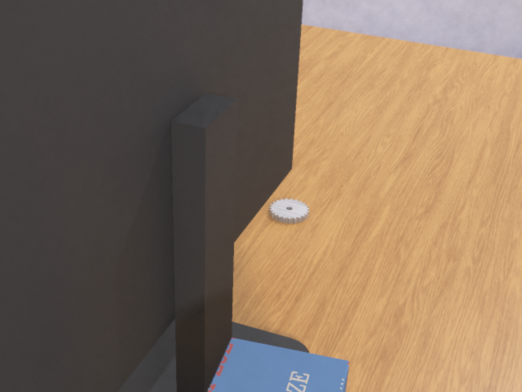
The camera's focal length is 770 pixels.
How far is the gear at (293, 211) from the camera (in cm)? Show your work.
Real size ≈ 4.9 cm
Endpoints: (269, 211), (308, 211)
Apparent size = 308 − 269 = 39 px
Distance from the camera = focal length × real size ÷ apparent size = 770 × 4.9 ÷ 39 = 96.7 cm
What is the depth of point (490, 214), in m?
0.98
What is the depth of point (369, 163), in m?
1.09
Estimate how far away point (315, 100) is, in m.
1.29
